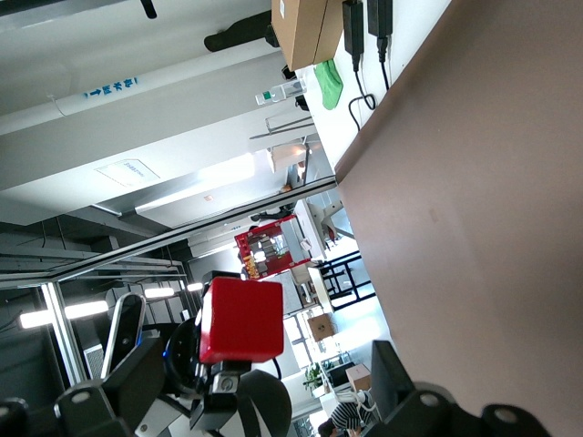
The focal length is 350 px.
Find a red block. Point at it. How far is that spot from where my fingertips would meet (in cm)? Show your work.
Where the fingertips would meet: at (270, 348), depth ~ 16.4 cm
Red block: at (241, 325), depth ~ 20.3 cm
Ahead = object depth - fingertip depth = 20.3 - 16.4 = 3.9 cm
Right of the fingertips ~ -1.9 cm
Down from the fingertips ~ 0.1 cm
Total distance = sqrt(ahead**2 + right**2 + down**2) = sqrt(3.9**2 + (-1.9)**2 + 0.1**2) = 4.3 cm
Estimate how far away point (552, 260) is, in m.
0.47
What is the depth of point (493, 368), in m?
0.71
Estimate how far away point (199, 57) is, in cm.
265.8
